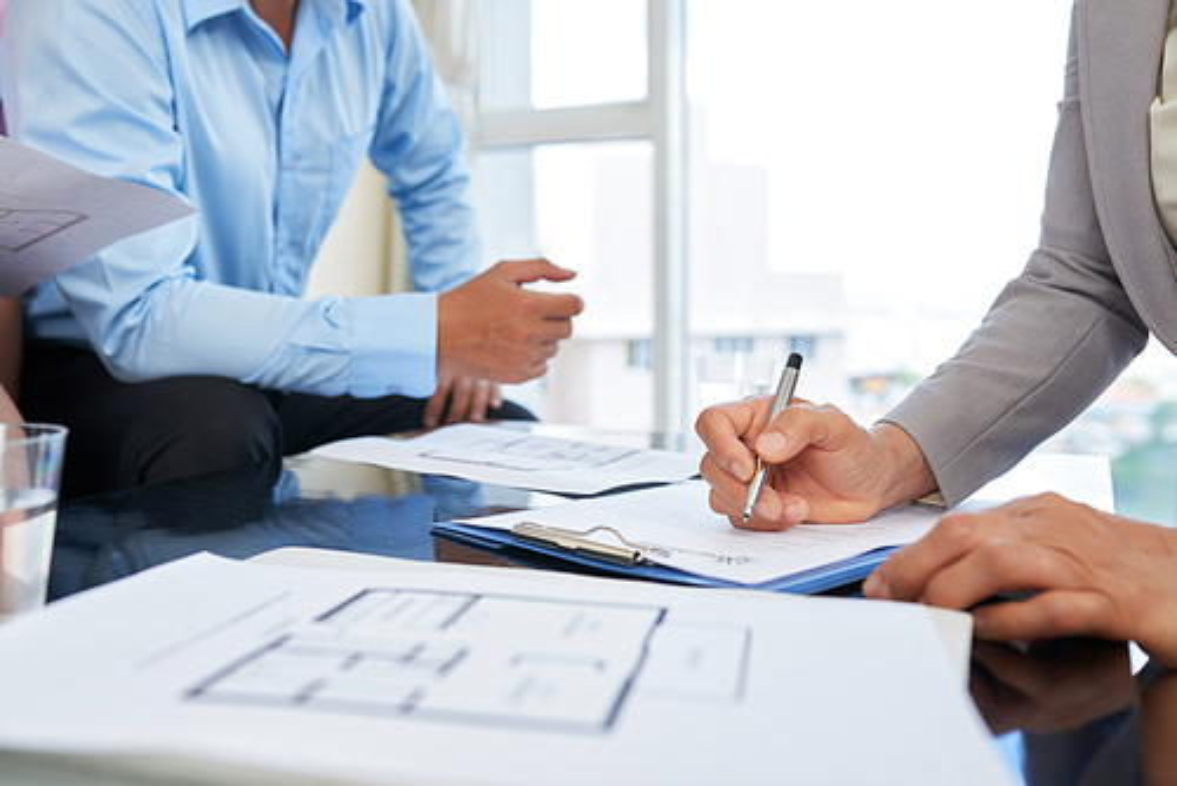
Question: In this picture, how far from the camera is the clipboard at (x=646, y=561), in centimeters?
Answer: 74 centimeters

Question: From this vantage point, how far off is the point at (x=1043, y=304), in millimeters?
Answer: 954 millimeters

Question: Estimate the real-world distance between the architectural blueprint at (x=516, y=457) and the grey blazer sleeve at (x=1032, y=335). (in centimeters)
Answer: 40 centimeters

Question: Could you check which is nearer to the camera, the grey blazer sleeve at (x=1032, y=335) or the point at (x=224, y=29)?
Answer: the grey blazer sleeve at (x=1032, y=335)

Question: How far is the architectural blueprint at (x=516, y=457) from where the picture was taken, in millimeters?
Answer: 1078 millimeters

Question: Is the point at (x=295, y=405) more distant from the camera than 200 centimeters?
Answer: nope

